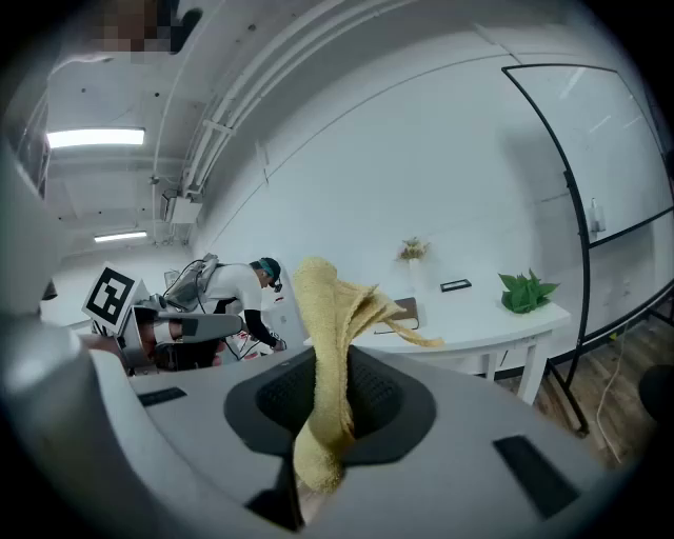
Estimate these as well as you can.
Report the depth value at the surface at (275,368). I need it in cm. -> Depth: 6.8cm.
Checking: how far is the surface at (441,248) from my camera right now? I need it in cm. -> Close to 84.4cm.
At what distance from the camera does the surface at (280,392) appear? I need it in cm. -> It's roughly 6.2cm from the lens.
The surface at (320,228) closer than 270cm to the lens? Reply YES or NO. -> YES
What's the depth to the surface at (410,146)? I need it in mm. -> Roughly 833mm.
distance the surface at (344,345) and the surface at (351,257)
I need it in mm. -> Just about 1093mm.
